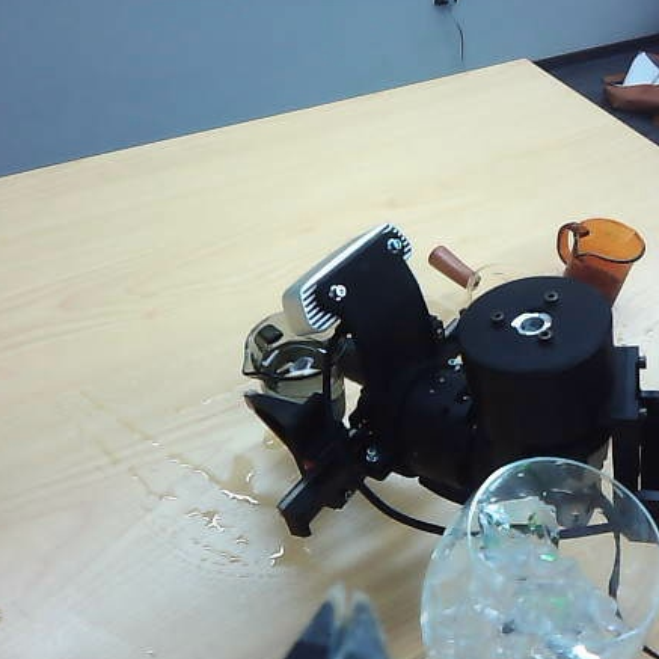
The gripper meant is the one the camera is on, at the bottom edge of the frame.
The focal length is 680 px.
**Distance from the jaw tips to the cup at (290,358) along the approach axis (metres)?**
0.293 metres.

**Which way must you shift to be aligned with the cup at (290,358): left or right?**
Left.

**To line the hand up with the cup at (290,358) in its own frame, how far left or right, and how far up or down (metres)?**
0.063 metres to the left and 0.120 metres down.

